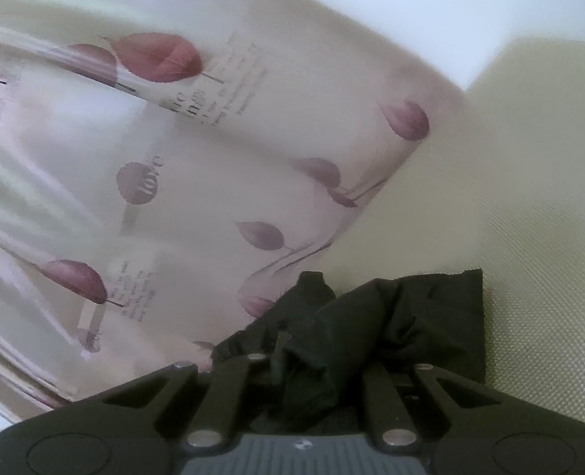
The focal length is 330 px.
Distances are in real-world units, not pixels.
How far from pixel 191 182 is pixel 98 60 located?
239 millimetres

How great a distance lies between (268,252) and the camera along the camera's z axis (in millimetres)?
560

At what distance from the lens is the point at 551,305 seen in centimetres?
16.4

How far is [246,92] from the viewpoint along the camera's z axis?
393 millimetres

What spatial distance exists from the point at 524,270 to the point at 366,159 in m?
0.295

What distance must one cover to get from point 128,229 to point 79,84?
0.264 metres

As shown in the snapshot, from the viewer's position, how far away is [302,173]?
47.8cm

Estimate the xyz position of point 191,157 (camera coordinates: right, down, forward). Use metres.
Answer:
(-0.151, -0.123, 0.474)

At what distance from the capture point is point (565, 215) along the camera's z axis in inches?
7.20

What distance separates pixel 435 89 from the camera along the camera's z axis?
0.416 m

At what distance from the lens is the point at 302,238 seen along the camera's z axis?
546mm

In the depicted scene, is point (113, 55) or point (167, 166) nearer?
point (113, 55)

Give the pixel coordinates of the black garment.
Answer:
(417, 316)

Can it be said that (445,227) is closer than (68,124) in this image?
Yes

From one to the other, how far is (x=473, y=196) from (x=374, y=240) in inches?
6.22

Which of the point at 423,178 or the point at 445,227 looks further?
the point at 423,178

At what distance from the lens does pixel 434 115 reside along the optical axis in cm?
43.3

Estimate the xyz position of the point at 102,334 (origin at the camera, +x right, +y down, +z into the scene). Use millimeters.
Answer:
(-454, 223, 668)

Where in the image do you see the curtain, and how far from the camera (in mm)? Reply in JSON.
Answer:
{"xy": [127, 165], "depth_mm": 473}
